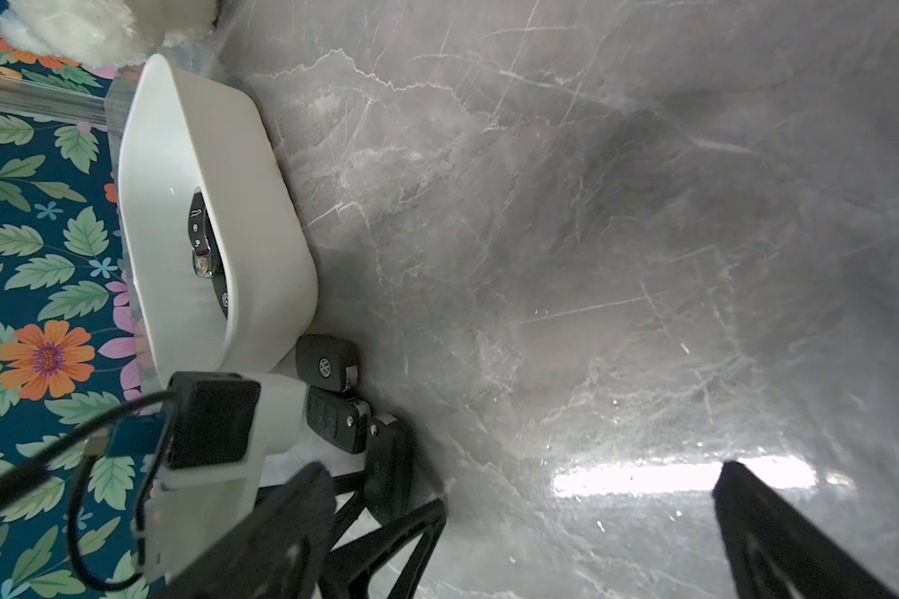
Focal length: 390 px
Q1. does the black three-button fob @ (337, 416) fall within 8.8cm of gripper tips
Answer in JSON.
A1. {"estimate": false}

